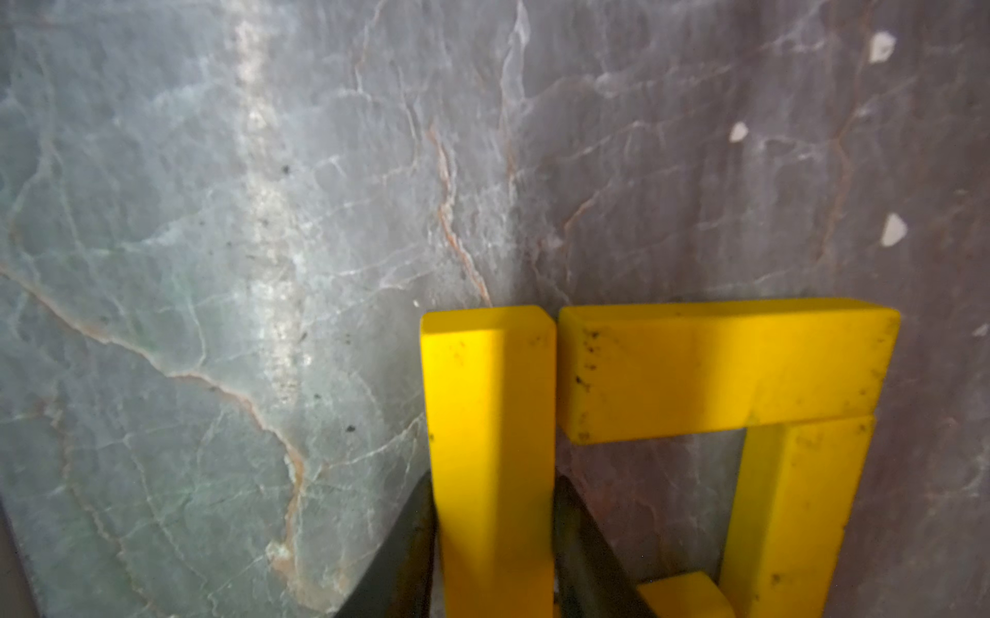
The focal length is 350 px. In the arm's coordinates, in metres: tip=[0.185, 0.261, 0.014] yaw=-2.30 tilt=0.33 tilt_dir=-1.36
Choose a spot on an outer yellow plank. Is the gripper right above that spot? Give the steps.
Outer yellow plank: pixel (490, 350)
Spot straight below the gripper: (491, 500)
Offset right in the image ≈ -0.003 m
Offset up in the image ≈ 0.046 m
Image right, in the arm's axes = (cos(yaw), sin(yaw)) = (cos(-2.30), sin(-2.30)) = (-0.666, -0.746)
Image up, in the arm's axes = (-sin(yaw), cos(yaw)) = (0.746, -0.666)
Move = offset right × image right + offset up × image up = -0.003 × (-0.666, -0.746) + 0.046 × (0.746, -0.666) = (0.036, -0.028) m
Goal = tip + move = (0.185, 0.261) + (0.036, -0.028) = (0.221, 0.233) m
Distance to move = √(0.036² + (-0.028)²) = 0.046 m
Lined up (within 0.02 m)? 0.046 ≥ 0.02, so no
